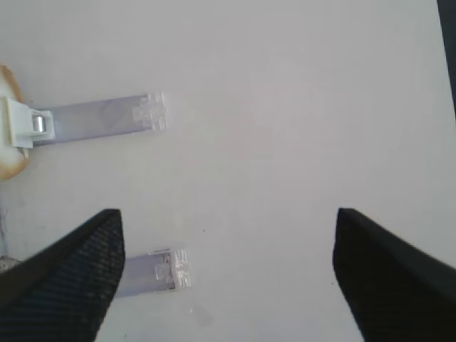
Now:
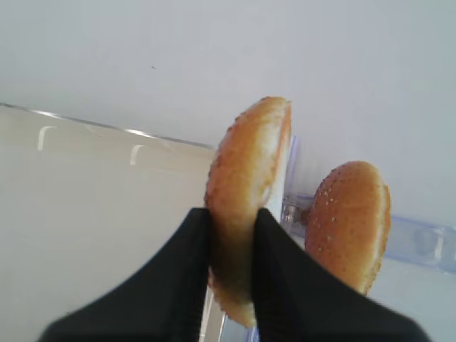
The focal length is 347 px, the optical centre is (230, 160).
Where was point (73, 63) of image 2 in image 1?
out of view
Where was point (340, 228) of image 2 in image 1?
out of view
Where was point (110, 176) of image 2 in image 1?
out of view
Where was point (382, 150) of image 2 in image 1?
[56, 53]
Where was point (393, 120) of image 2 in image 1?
[56, 25]
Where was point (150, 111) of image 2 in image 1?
out of view
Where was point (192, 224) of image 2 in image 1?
on the gripper
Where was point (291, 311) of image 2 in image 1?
on the gripper
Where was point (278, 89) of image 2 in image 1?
out of view
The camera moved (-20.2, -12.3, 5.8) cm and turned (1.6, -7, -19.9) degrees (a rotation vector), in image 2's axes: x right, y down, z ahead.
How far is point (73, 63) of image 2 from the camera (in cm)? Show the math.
Match in image 1: out of view, so can't triangulate
Depth by eye ≈ 30.4 cm
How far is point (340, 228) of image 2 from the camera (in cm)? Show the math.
Match in image 1: out of view, so can't triangulate
Depth by eye ≈ 20.0 cm
